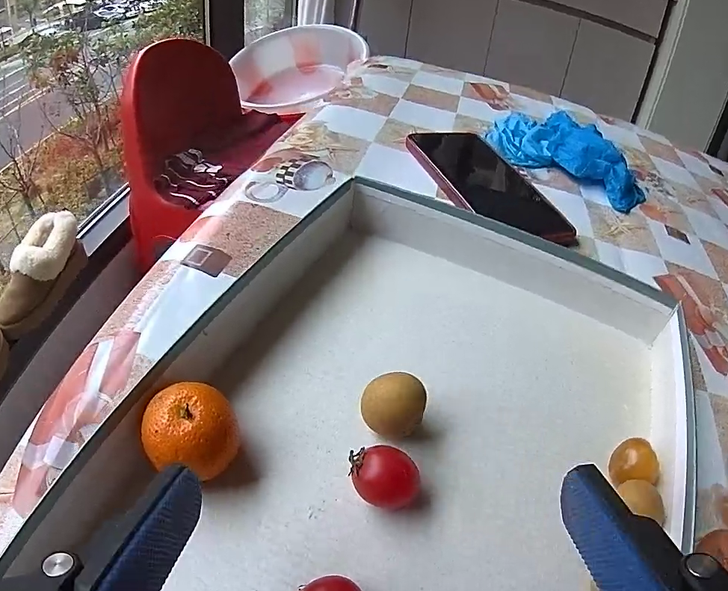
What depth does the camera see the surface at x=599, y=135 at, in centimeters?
About 39.6cm

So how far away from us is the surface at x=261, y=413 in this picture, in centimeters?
About 18.4cm

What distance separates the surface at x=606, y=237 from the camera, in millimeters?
About 320mm

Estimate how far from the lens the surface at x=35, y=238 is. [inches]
About 27.0in

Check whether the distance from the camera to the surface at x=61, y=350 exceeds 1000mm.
Nope

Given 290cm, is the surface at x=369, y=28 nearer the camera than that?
Yep

